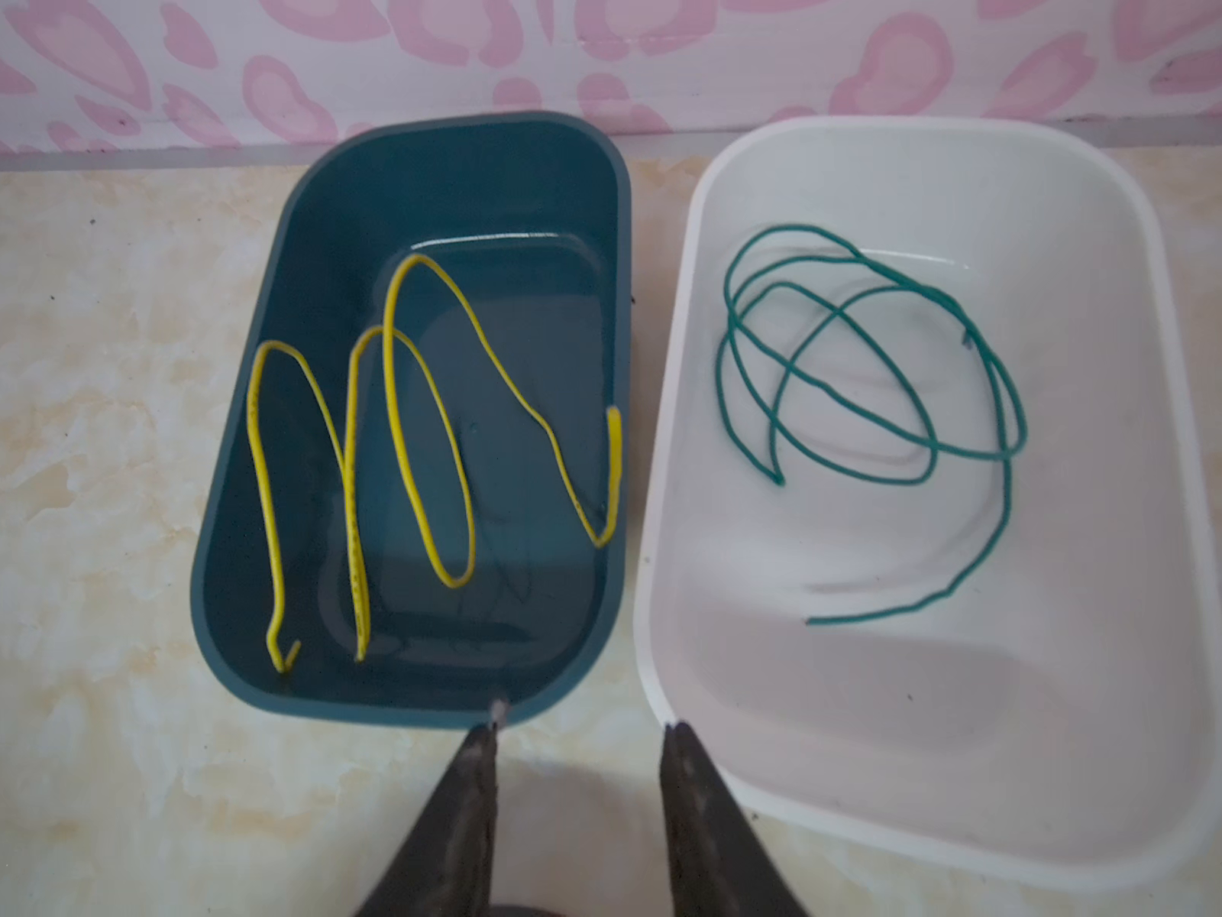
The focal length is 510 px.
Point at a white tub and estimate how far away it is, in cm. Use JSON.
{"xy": [1004, 733], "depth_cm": 19.2}
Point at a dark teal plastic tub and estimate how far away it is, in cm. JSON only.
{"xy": [505, 196], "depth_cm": 27.0}
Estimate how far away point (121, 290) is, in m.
0.334
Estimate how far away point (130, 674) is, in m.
0.256
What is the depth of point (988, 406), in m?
0.230
